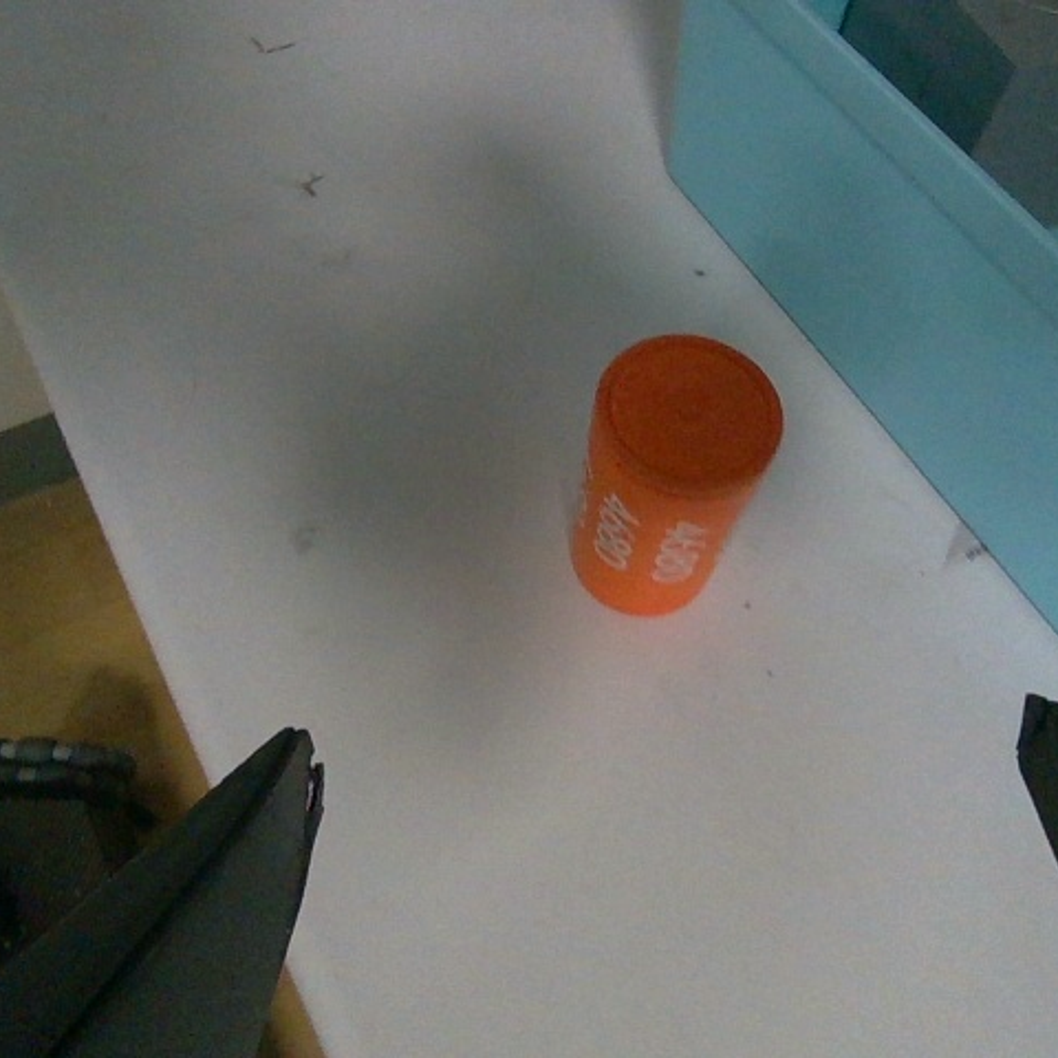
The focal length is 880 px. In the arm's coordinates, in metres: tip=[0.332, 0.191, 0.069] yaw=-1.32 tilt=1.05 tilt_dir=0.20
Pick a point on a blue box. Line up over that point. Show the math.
Blue box: at (1003, 342)
Going straight down, the gripper lands at: (534, 909)
Gap right in the image ~ 0.116 m
Gap up in the image ~ 0.134 m
Image right, in the arm's axes = (cos(yaw), sin(yaw)) = (cos(-1.32), sin(-1.32)) = (0.248, -0.969)
Image up, in the arm's axes = (-sin(yaw), cos(yaw)) = (0.969, 0.248)
Move = gap right * image right + gap up * image up = 0.116 * (0.248, -0.969) + 0.134 * (0.969, 0.248) = (0.159, -0.079) m
Target = tip + move = (0.332, 0.191) + (0.159, -0.079) = (0.491, 0.112) m
Distance to move = sqrt(0.159**2 + (-0.079)**2) = 0.178 m
Lined up to begin with (within 0.02 m)? 0.178 >= 0.02, so no
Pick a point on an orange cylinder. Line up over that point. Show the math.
Orange cylinder: at (688, 424)
Going straight down, the gripper lands at: (534, 909)
Gap right in the image ~ 0.027 m
Gap up in the image ~ 0.096 m
Image right, in the arm's axes = (cos(yaw), sin(yaw)) = (cos(-1.32), sin(-1.32)) = (0.248, -0.969)
Image up, in the arm's axes = (-sin(yaw), cos(yaw)) = (0.969, 0.248)
Move = gap right * image right + gap up * image up = 0.027 * (0.248, -0.969) + 0.096 * (0.969, 0.248) = (0.100, -0.002) m
Target = tip + move = (0.332, 0.191) + (0.100, -0.002) = (0.432, 0.189) m
Distance to move = sqrt(0.100**2 + (-0.002)**2) = 0.100 m
Lined up to begin with (within 0.02 m)? 0.100 >= 0.02, so no
